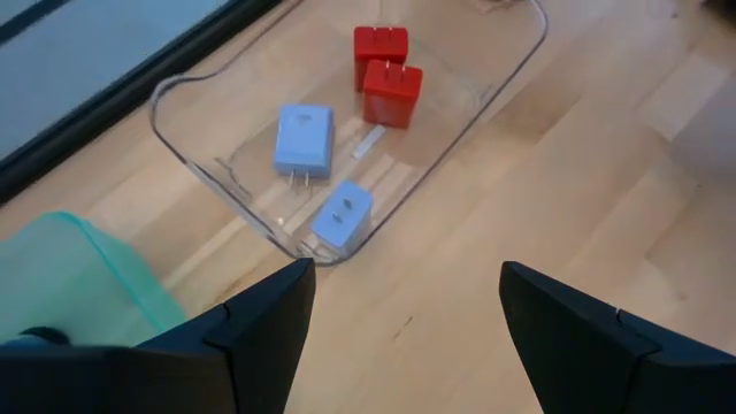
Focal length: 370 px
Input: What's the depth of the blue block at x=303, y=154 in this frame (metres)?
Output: ~0.311 m
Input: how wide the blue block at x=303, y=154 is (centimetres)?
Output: ~4.5 cm
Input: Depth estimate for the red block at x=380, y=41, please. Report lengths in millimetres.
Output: ~308 mm
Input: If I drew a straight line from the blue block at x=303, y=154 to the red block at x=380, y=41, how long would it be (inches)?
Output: ~4.5 in
